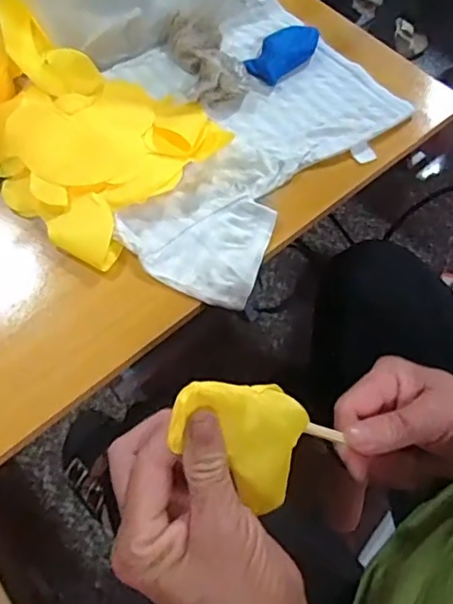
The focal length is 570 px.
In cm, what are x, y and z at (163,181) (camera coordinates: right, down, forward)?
(-5.7, -11.1, 51.0)

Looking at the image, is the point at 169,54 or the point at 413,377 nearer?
the point at 413,377

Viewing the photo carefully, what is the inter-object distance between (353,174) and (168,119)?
0.626ft

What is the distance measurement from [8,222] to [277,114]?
28.1 centimetres

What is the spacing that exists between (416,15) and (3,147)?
3.483ft

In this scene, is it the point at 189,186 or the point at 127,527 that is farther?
the point at 189,186

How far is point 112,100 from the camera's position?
55.3 centimetres

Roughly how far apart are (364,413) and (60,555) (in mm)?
662

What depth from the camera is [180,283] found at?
1.595 feet

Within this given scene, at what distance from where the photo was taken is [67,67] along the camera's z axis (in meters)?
0.56

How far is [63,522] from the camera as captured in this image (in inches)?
34.92

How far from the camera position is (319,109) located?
1.874 ft

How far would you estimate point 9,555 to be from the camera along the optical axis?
82.6cm

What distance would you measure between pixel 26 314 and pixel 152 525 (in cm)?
26.7

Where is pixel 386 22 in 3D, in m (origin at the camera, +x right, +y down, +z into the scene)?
(0.372, -0.651, 1.253)

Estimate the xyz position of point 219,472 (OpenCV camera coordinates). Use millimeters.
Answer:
(-3, 76, 275)

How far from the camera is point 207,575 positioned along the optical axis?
0.26 m

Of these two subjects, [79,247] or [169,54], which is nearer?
[79,247]

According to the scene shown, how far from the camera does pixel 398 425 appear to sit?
0.34 meters

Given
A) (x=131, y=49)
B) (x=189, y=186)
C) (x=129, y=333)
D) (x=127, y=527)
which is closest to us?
(x=127, y=527)

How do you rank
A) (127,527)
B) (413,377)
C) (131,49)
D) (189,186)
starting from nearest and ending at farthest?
(127,527)
(413,377)
(189,186)
(131,49)

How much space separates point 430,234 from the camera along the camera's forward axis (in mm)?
1092

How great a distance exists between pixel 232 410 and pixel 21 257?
0.30m
